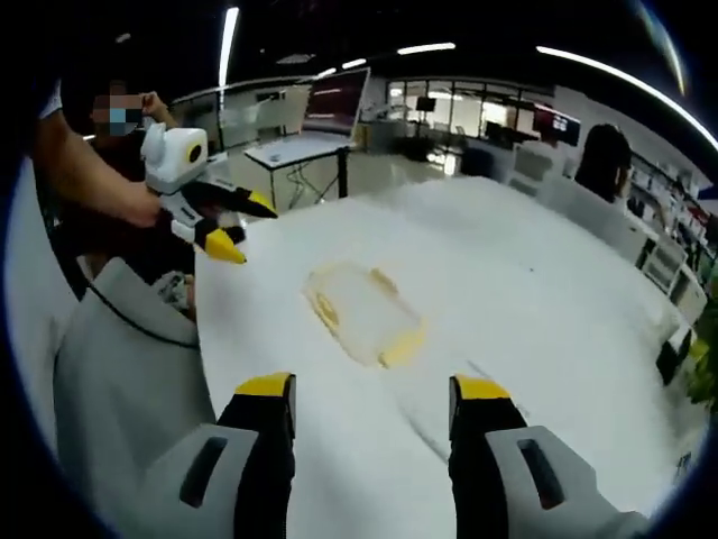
<question>depth check: the stand at (303, 140) vs the table at (516, 303), which is farther</question>
<answer>The stand</answer>
<question>Please tell me the depth of the point at (447, 160) as seen from the camera. (in metres)</question>
<answer>4.227 m</answer>
<question>Estimate, in the real 3D scene, the distance from the table at (516, 303) to the stand at (303, 140). (in metres)</question>
<answer>0.782 m</answer>
<question>Estimate depth: the point at (452, 115). (in metres)</question>
<answer>4.265 m</answer>
<question>What's the z-distance of the point at (263, 206) from the camera? (in metres)</question>
<answer>0.275 m</answer>
<question>Distance between the point at (447, 160) and the point at (440, 154) please
(in metres)</question>
<answer>0.305 m</answer>
<question>Figure out whether the point at (290, 125) or the point at (484, 334) is nearer the camera.</question>
<answer>The point at (484, 334)</answer>
